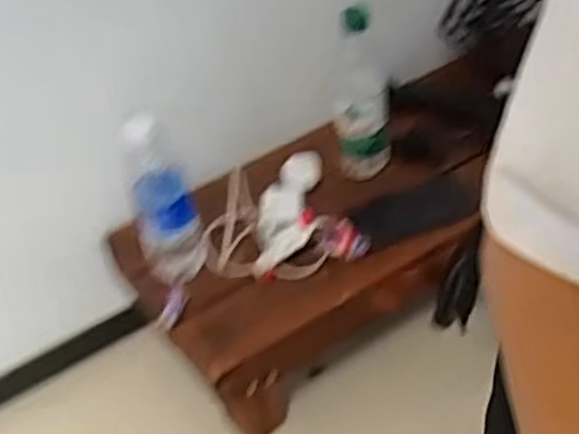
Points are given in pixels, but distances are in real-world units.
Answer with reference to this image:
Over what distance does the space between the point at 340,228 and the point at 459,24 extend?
398 millimetres

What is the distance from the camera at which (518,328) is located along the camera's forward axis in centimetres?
29.7

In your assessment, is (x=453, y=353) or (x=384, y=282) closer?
(x=384, y=282)

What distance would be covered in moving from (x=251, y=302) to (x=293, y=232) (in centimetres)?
9.6

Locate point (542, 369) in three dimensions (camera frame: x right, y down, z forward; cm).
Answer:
(9.8, 5.9, 28.9)

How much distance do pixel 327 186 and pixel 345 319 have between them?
0.681 feet

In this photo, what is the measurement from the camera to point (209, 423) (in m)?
1.007

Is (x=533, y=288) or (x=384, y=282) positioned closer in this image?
(x=533, y=288)

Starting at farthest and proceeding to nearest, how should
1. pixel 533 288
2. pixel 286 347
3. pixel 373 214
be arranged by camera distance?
pixel 373 214
pixel 286 347
pixel 533 288

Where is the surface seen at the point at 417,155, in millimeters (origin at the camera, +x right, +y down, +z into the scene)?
(172, -80, 1044)

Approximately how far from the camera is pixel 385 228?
39.43 inches

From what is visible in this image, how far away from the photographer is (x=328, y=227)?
0.913m

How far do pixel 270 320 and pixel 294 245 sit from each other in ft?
0.320

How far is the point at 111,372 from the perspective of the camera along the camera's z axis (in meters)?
1.065

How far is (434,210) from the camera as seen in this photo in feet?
3.310

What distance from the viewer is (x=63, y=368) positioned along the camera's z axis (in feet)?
3.508

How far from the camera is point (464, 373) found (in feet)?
3.398

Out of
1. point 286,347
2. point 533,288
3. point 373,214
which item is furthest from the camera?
point 373,214

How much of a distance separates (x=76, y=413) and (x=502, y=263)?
2.789ft

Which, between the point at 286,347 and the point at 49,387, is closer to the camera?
the point at 286,347

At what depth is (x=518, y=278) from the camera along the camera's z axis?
0.302 m

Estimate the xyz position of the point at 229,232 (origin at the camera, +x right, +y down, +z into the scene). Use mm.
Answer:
(-76, 21, 994)

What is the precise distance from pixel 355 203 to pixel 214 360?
29.9 cm
